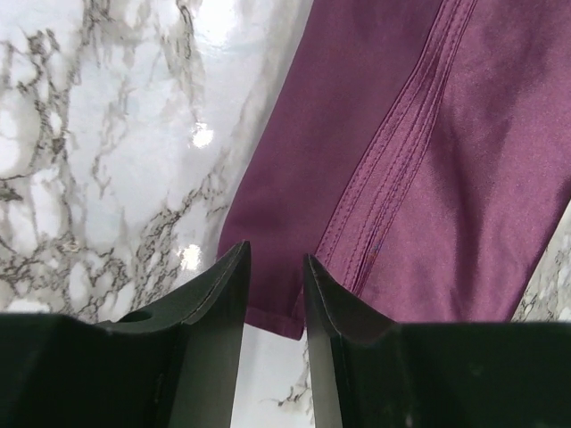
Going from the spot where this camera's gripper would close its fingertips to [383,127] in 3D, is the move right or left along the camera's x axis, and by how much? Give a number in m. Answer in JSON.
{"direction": "right", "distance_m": 0.053}

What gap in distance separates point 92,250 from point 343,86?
145 mm

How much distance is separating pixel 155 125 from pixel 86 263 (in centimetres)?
7.7

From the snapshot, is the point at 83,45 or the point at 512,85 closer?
the point at 83,45

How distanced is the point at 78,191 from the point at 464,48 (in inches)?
7.77

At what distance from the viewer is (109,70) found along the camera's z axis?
152mm

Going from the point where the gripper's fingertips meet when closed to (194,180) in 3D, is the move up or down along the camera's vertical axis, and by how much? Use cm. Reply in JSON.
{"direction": "up", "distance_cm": 3.7}

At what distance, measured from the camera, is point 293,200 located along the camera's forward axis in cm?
17.3

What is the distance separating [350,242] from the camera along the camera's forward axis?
0.598 ft

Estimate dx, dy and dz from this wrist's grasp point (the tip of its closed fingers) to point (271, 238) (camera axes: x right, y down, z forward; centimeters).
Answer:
(-0.2, -0.8, 2.8)

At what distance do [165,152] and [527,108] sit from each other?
18.6 cm

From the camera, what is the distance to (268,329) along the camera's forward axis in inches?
7.52

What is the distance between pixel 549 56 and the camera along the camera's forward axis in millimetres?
176

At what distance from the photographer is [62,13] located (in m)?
0.144

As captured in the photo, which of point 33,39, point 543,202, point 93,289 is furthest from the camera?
point 543,202

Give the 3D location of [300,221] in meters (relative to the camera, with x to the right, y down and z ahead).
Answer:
(0.006, 0.002, 0.176)

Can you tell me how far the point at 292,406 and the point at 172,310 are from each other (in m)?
0.161

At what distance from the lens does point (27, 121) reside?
15.3cm

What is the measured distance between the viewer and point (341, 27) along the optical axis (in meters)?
0.157

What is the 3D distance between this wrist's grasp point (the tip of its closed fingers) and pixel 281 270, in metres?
0.033

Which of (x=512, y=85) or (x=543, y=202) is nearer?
(x=512, y=85)

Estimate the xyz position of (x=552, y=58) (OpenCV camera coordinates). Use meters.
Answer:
(0.135, -0.081, 0.176)

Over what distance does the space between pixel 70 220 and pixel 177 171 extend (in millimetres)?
57

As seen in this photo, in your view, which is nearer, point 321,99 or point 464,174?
point 321,99

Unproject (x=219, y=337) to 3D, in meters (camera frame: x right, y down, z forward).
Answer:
(-0.019, 0.032, 0.094)

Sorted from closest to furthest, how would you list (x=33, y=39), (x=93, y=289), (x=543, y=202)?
(x=33, y=39) < (x=93, y=289) < (x=543, y=202)

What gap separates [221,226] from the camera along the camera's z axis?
0.177 meters
